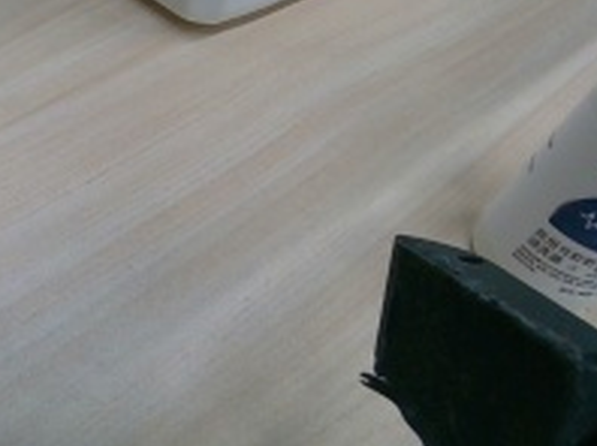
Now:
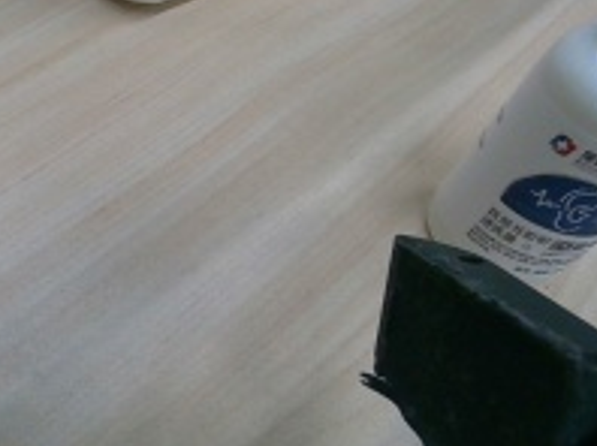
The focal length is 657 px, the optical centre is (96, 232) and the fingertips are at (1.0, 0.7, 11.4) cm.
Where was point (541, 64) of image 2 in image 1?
[593, 94]
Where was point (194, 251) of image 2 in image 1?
[249, 258]
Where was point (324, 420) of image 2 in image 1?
[344, 433]
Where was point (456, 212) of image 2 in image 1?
[503, 233]
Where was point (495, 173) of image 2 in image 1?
[544, 196]
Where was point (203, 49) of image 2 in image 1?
[256, 70]
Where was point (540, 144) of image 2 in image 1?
[591, 169]
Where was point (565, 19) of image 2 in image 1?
out of view
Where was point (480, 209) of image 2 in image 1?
[528, 230]
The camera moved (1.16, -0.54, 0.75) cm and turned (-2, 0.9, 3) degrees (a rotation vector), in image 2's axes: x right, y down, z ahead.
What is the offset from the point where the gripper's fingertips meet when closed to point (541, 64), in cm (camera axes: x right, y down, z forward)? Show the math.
In image 1: (593, 94)
Lens distortion: small
Without the rotation = (593, 94) rotated by (2, -0.9, -3) degrees = (573, 46)
Parallax in x = 573 - 541 = 32 px
Pixels from centre = 573 - 96 = 477 px
Depth = (focal length · move right - pixels from centre · move ahead) / parallax = (657 · 1.16 - 477 · 0.75) / 32 = (762.12 - 357.75) / 32 = 404.37 / 32 = 12.6 cm
Right of the camera = (x - centre x) · depth / focal length = (541 - 96) · 12.6 / 657 = 8.5 cm
Down from the camera = (y - centre y) · depth / focal length = (64 - 232) · 12.6 / 657 = -3.2 cm
From the fingertips = (right, down, depth) - fingertips = (8.5, -3.2, 12.6) - (1.0, 0.7, 11.4) = (7.5, -3.9, 1.2) cm
Would closing now pinch that exact spot? no
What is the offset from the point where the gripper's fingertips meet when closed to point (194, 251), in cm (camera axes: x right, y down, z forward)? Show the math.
In image 1: (249, 258)
Lens distortion: small
Without the rotation = (249, 258) rotated by (2, -0.9, -3) degrees = (239, 227)
Parallax in x = 239 - 194 = 45 px
Pixels from centre = 239 - 96 = 143 px
Depth = (focal length · move right - pixels from centre · move ahead) / parallax = (657 · 1.16 - 143 · 0.75) / 45 = (762.12 - 107.25) / 45 = 654.87 / 45 = 14.6 cm
Right of the camera = (x - centre x) · depth / focal length = (194 - 96) · 14.6 / 657 = 2.2 cm
Down from the camera = (y - centre y) · depth / focal length = (251 - 232) · 14.6 / 657 = 0.4 cm
From the fingertips = (right, down, depth) - fingertips = (2.2, 0.4, 14.6) - (1.0, 0.7, 11.4) = (1.2, -0.3, 3.2) cm
Would closing now pinch that exact spot? no
